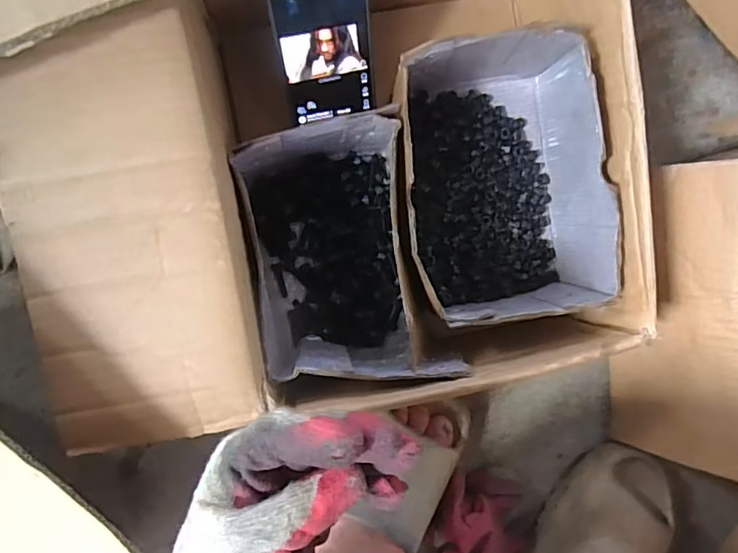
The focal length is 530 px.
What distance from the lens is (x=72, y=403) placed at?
0.354 m

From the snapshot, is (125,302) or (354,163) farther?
(354,163)

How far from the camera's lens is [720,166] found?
40.4cm

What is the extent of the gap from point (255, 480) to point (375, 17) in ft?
1.281

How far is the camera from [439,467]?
45.8cm

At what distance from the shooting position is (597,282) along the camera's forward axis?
17.09 inches

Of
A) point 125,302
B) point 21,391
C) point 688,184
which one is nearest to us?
point 125,302

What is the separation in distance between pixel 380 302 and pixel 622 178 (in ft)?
0.712

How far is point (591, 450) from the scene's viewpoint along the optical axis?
0.534m

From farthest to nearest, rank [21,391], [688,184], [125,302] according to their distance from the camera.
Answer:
[21,391] > [688,184] > [125,302]

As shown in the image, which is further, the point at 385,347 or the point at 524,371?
the point at 385,347

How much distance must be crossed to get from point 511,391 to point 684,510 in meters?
0.240

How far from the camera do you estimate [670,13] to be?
0.513 m

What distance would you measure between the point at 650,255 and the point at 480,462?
261 millimetres

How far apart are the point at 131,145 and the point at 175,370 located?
146mm

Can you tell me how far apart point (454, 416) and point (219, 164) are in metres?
0.303

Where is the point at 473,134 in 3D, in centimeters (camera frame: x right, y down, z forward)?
(9.2, -12.5, 46.5)

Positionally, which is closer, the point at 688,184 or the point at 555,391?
the point at 688,184

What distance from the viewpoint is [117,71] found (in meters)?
0.322

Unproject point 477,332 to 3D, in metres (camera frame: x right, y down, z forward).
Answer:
(0.098, 0.050, 0.479)

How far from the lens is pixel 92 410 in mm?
352

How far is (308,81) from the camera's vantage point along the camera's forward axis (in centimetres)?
41.9

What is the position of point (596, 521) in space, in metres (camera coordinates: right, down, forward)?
(0.206, 0.223, 0.479)
